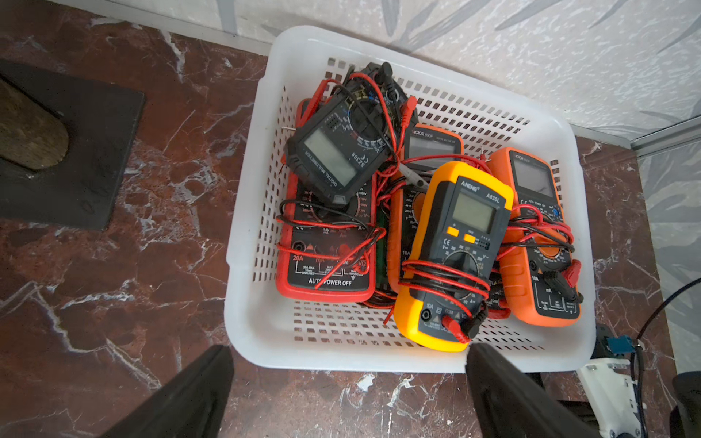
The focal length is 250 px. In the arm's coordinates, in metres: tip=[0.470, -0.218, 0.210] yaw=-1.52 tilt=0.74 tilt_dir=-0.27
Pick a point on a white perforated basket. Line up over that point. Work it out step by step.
White perforated basket: at (283, 332)
Spot straight below the gripper: (305, 309)
Error right in the picture ~ -0.021 m
Error up in the picture ~ -0.011 m
Picture right, in the arm's axes = (cos(yaw), sin(yaw)) = (cos(-1.52), sin(-1.52)) = (0.051, -0.999)
Picture up, in the arm's axes = (-sin(yaw), cos(yaw)) = (0.999, 0.051)
Move = error right * picture right + error up * picture up = -0.021 * (0.051, -0.999) + (-0.011) * (0.999, 0.051) = (-0.012, 0.020) m
Target = tip + move = (0.470, -0.218) + (-0.012, 0.020) = (0.458, -0.198) m
Distance to move = sqrt((-0.012)**2 + 0.020**2) = 0.023 m
Already lined up (within 0.02 m)? 0.023 >= 0.02, so no
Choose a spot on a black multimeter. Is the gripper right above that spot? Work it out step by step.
Black multimeter: at (337, 149)
Spot straight below the gripper: (305, 309)
Error right in the picture ~ 0.012 m
Error up in the picture ~ 0.121 m
Picture right, in the arm's axes = (cos(yaw), sin(yaw)) = (cos(-1.52), sin(-1.52)) = (0.051, -0.999)
Picture up, in the arm's axes = (-sin(yaw), cos(yaw)) = (0.999, 0.051)
Move = error right * picture right + error up * picture up = 0.012 * (0.051, -0.999) + 0.121 * (0.999, 0.051) = (0.121, -0.006) m
Target = tip + move = (0.470, -0.218) + (0.121, -0.006) = (0.591, -0.224) m
Distance to move = sqrt(0.121**2 + (-0.006)**2) = 0.121 m
Lined up (within 0.02 m)? 0.121 >= 0.02, so no
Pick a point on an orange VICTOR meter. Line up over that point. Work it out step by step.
Orange VICTOR meter: at (539, 268)
Spot straight below the gripper: (305, 309)
Error right in the picture ~ 0.210 m
Error up in the picture ~ 0.035 m
Picture right, in the arm's axes = (cos(yaw), sin(yaw)) = (cos(-1.52), sin(-1.52)) = (0.051, -0.999)
Picture up, in the arm's axes = (-sin(yaw), cos(yaw)) = (0.999, 0.051)
Move = error right * picture right + error up * picture up = 0.210 * (0.051, -0.999) + 0.035 * (0.999, 0.051) = (0.046, -0.208) m
Target = tip + move = (0.470, -0.218) + (0.046, -0.208) = (0.516, -0.426) m
Distance to move = sqrt(0.046**2 + (-0.208)**2) = 0.213 m
Already lined up (within 0.02 m)? 0.213 >= 0.02, so no
